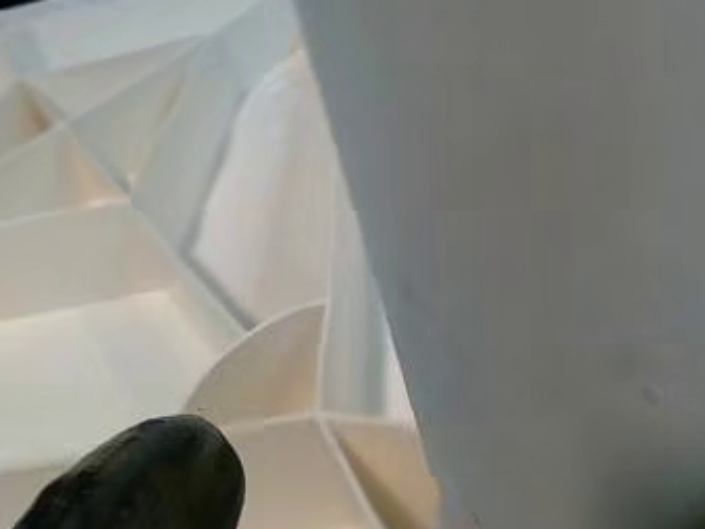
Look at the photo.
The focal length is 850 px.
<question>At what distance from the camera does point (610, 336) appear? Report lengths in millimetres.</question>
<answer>About 63 mm.</answer>
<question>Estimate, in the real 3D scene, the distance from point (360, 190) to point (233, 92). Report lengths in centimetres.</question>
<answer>Around 31.2 cm.</answer>
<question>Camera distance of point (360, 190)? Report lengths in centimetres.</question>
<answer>About 6.7 cm.</answer>
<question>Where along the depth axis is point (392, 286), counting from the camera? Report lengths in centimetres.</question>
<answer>Maybe 6.8 cm.</answer>
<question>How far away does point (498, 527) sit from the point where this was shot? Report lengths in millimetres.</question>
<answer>It's 79 mm away.</answer>
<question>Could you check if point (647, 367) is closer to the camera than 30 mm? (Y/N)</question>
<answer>N</answer>
